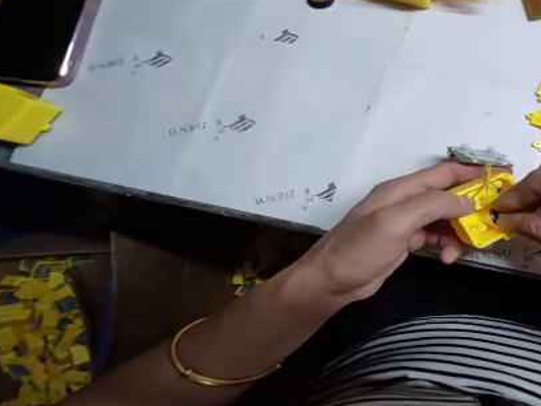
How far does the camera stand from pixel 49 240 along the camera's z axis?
113.1 cm

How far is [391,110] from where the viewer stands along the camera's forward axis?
0.303 m

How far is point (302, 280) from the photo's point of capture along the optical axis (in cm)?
23.4

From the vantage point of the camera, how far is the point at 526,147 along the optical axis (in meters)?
0.255

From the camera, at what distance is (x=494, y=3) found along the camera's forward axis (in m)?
0.268

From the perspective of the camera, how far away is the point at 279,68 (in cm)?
34.6

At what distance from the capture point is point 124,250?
2.408 ft

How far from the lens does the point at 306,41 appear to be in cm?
33.6

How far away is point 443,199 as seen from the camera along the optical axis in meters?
0.201
